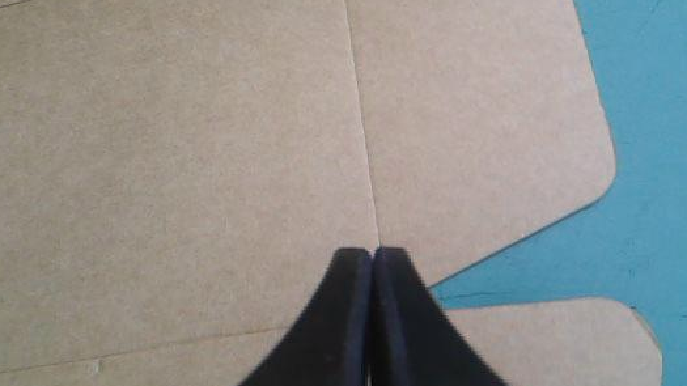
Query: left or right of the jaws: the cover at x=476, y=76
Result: Right
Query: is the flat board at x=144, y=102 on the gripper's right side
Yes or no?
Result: No
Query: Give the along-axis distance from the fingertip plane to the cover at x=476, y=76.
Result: 6.3 in
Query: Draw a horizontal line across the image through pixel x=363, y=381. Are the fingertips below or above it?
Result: Above
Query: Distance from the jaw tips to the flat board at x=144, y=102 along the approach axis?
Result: 7.3 in
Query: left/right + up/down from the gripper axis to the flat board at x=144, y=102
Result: 4.1 in left, 1.0 in down
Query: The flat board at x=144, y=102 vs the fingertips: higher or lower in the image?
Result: Higher
